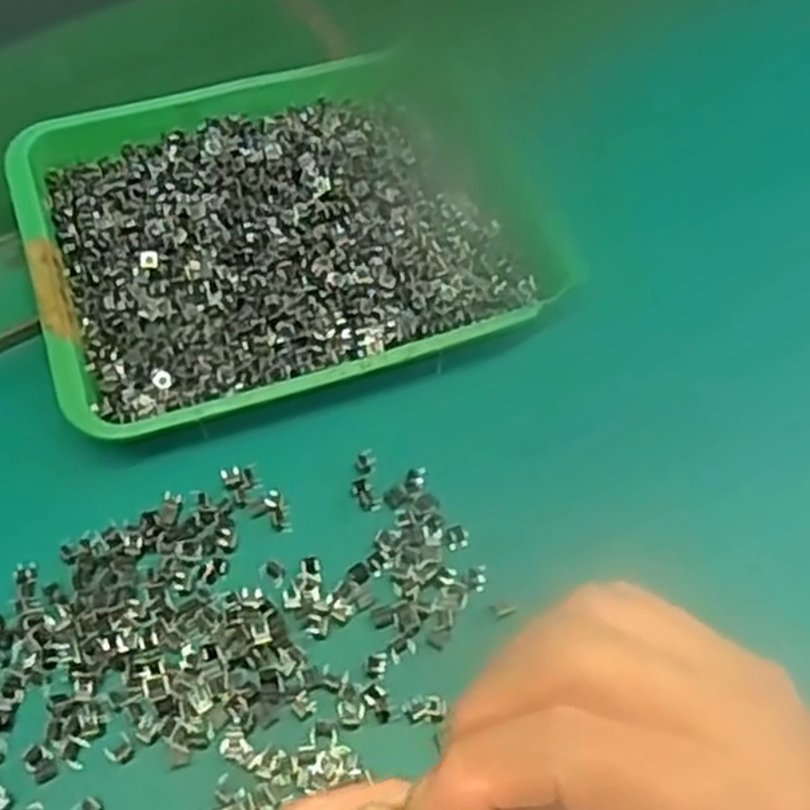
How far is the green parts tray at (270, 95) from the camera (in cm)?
40.4
